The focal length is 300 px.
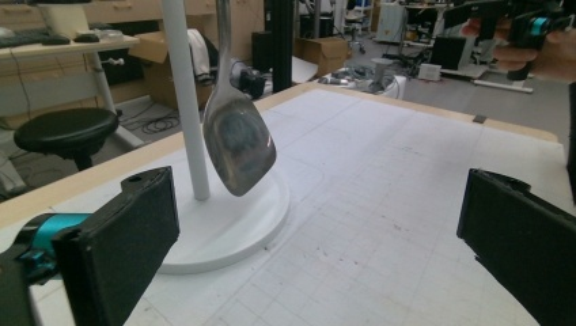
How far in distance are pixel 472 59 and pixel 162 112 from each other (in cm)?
362.3

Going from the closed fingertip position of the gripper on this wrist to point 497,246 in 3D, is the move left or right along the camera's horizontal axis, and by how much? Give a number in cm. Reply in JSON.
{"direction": "right", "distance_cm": 4.6}

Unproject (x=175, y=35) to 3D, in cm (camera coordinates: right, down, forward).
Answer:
(-9.7, -11.0, 25.4)

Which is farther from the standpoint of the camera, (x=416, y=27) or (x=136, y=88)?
(x=416, y=27)

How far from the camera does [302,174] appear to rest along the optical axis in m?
0.41

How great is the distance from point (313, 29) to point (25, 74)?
287.2 centimetres

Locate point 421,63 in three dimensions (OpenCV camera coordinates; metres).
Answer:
(1.581, -1.184, 3.472)

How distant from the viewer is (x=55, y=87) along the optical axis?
1.59m

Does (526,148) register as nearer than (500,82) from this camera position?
Yes

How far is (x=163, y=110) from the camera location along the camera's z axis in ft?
7.50

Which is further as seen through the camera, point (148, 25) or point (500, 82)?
point (500, 82)

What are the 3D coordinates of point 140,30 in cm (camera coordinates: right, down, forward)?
(-120.7, -108.6, 239.7)

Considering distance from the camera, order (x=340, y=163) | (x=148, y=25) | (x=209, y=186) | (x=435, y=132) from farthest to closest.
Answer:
(x=148, y=25) → (x=435, y=132) → (x=340, y=163) → (x=209, y=186)

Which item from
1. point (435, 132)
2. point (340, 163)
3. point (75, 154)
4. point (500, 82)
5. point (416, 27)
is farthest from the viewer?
point (416, 27)

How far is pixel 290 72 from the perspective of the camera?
1.58 m

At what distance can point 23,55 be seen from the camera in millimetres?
1124

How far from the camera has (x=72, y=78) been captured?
1.63 m

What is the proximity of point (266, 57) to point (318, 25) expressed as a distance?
870 millimetres

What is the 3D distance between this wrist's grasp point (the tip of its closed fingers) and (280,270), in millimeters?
184

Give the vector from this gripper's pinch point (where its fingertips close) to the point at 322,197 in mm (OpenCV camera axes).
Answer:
(33, 35, 254)

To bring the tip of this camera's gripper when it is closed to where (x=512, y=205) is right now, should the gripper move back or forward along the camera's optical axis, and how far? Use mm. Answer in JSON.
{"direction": "back", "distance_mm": 40}

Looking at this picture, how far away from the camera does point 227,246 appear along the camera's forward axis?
283mm

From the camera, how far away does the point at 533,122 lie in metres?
2.19

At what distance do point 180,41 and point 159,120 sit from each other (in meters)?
2.06

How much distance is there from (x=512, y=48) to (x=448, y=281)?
1.058 ft

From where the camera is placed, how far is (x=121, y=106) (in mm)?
2363

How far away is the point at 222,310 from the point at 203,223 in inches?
3.86
